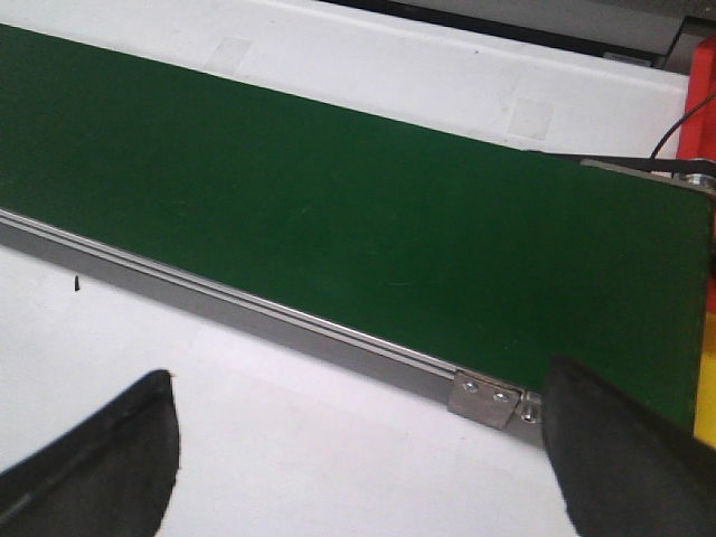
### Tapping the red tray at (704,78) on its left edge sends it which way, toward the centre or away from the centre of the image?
away from the centre

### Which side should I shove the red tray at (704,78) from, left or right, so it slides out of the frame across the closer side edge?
left

